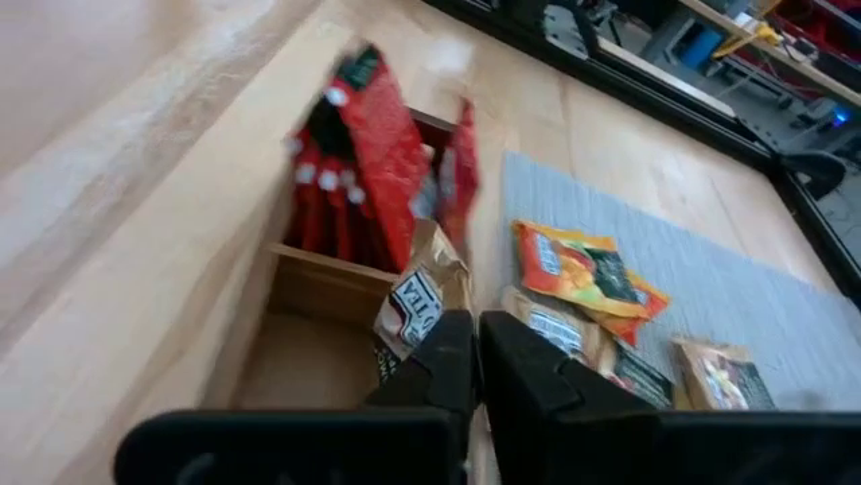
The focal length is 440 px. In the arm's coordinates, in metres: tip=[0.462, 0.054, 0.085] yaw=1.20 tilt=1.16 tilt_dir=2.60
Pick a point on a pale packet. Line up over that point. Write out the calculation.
Pale packet: at (419, 299)
Spot straight below the gripper: (381, 434)
Gap right in the image: about -0.012 m (as if seen from straight overhead; perspective puts the point's pixel right of the landing spot)
Gap up in the image: about 0.008 m
Image right, in the arm's axes = (cos(yaw), sin(yaw)) = (cos(1.20), sin(1.20)) = (0.362, 0.932)
Image up, in the arm's axes = (-sin(yaw), cos(yaw)) = (-0.932, 0.362)
Move = gap right * image right + gap up * image up = -0.012 * (0.362, 0.932) + 0.008 * (-0.932, 0.362) = (-0.012, -0.008) m
Goal = tip + move = (0.462, 0.054) + (-0.012, -0.008) = (0.450, 0.046) m
Length of the move = sqrt((-0.012)^2 + (-0.008)^2) = 0.014 m
Already lined up (within 0.02 m)? 0.014 < 0.02, so yes
